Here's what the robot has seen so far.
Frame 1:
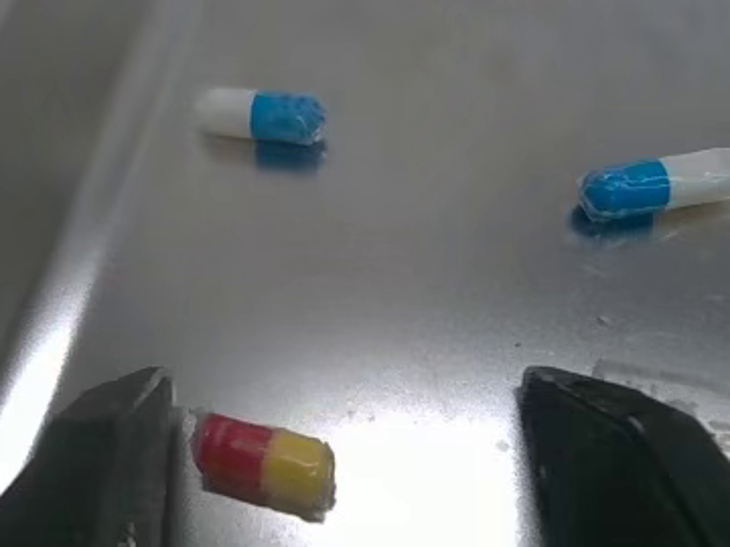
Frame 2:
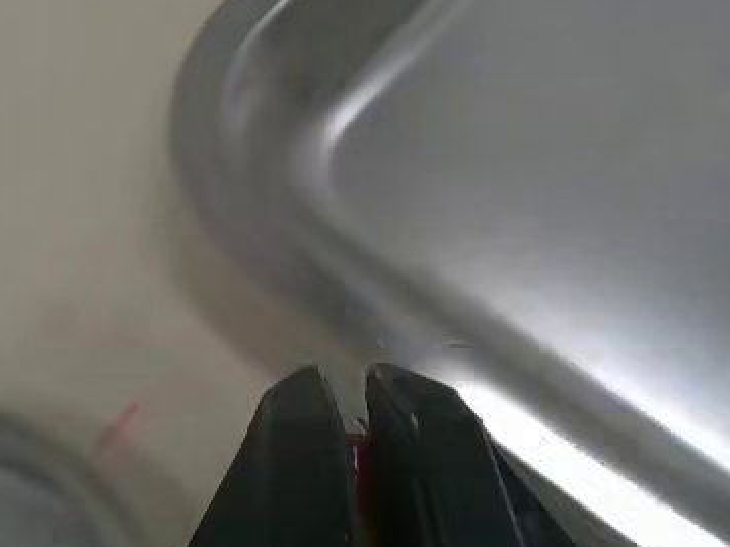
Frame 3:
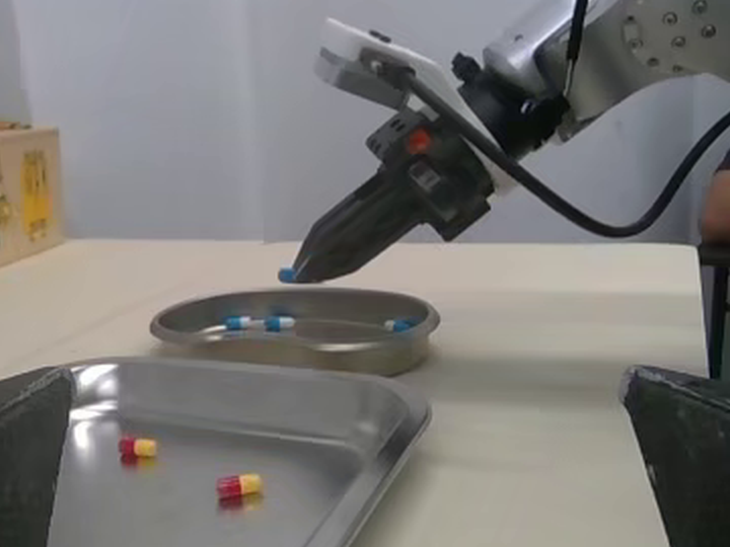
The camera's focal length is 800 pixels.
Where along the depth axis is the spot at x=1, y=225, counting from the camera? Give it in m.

0.764m.

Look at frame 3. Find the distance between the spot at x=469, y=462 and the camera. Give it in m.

0.333m.

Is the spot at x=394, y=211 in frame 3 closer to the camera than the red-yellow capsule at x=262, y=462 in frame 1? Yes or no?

No.

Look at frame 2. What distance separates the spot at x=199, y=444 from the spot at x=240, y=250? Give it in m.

0.039m.

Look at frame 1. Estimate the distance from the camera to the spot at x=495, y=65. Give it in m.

0.144m.

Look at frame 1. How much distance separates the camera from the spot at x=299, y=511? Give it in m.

0.101m.

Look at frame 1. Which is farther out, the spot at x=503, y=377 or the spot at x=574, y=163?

The spot at x=574, y=163.

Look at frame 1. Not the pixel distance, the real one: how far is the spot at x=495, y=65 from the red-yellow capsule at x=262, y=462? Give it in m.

0.082m.

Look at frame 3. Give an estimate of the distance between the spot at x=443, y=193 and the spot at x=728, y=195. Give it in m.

0.869m.

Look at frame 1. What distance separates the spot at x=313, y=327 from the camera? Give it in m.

0.116m.

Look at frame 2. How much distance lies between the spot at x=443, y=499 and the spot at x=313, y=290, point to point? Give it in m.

0.079m.

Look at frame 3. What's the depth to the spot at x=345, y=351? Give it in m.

0.409m.

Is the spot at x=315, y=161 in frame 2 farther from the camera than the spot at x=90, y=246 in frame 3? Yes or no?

No.

